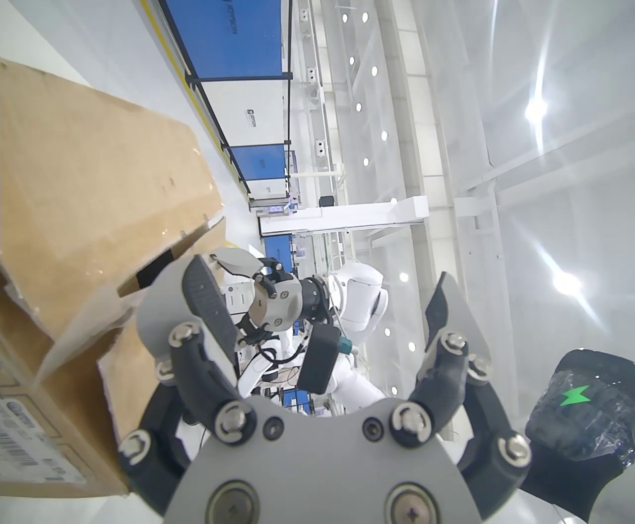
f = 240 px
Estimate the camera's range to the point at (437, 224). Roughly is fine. In camera coordinates, the point at (437, 224) has a depth of 535 centimeters.
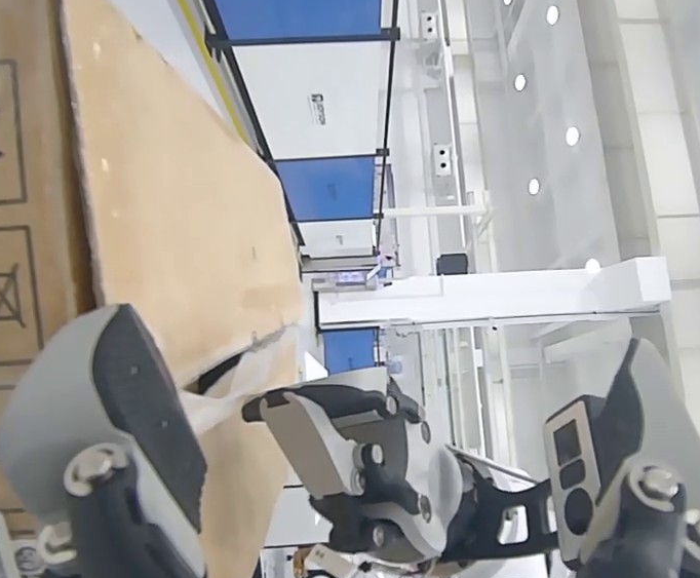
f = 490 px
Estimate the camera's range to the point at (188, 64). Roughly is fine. In camera coordinates, the point at (188, 64) has a depth of 265 centimeters.
